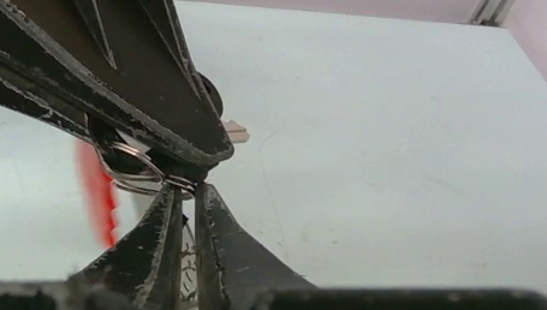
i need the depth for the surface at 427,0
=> 81.9cm
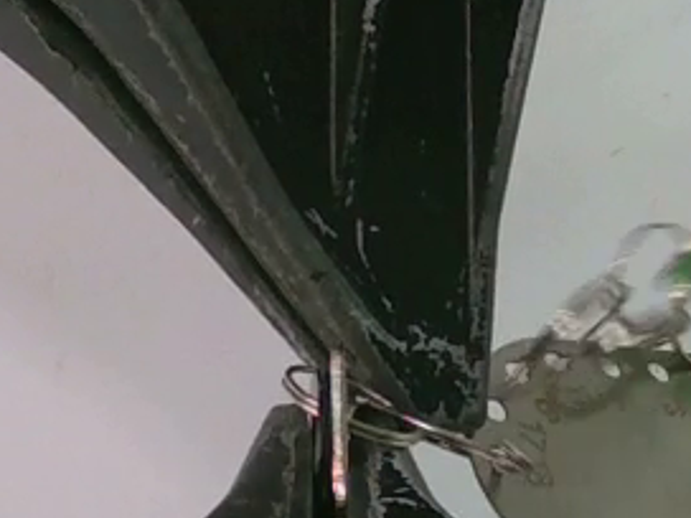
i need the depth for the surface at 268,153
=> 13.1cm
